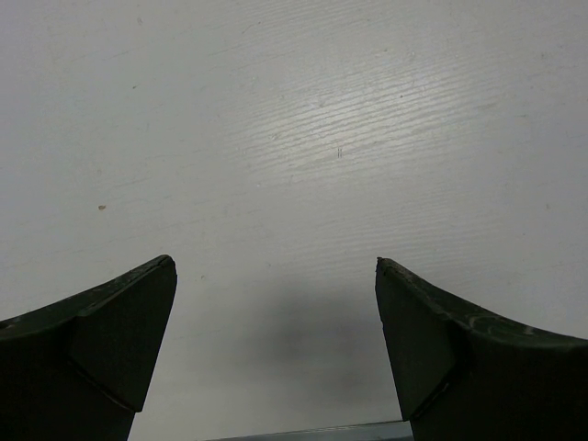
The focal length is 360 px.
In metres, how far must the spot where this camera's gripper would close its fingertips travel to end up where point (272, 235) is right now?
0.126

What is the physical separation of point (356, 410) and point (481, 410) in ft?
0.751

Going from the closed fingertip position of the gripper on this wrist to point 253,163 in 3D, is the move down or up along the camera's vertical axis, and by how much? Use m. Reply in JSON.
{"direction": "up", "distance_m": 0.062}

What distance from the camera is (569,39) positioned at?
23.1 cm

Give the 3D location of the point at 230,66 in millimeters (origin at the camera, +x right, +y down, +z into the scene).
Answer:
(-43, -119, 273)

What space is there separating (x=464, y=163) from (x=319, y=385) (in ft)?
0.638

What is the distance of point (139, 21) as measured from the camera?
0.283 meters

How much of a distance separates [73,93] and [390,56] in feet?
0.838

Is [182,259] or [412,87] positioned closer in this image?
[412,87]

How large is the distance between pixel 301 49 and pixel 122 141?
16.0 cm

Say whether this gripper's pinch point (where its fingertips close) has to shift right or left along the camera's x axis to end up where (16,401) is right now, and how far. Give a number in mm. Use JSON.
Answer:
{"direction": "left", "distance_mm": 44}

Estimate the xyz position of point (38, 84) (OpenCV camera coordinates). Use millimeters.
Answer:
(-212, -119, 303)

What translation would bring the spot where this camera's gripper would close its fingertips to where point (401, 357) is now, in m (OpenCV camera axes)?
(0.042, 0.026, -0.035)

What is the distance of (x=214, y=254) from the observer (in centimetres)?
28.4

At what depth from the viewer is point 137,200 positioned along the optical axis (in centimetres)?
29.3

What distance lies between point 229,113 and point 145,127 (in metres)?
0.071

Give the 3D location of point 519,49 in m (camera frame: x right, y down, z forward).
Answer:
(0.154, -0.116, 0.237)

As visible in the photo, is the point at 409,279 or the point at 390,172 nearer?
the point at 409,279

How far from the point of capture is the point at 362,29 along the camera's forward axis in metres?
0.254

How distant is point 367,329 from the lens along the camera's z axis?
0.873 ft

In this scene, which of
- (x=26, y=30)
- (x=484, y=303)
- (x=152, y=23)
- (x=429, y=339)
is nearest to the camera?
(x=429, y=339)

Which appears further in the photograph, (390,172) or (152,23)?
(152,23)

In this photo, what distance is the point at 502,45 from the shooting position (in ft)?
0.782

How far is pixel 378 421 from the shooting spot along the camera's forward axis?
269 millimetres

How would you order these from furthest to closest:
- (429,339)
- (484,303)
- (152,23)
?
(152,23) > (484,303) > (429,339)

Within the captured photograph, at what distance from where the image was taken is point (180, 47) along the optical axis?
27.9cm

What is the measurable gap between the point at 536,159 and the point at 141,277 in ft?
0.832
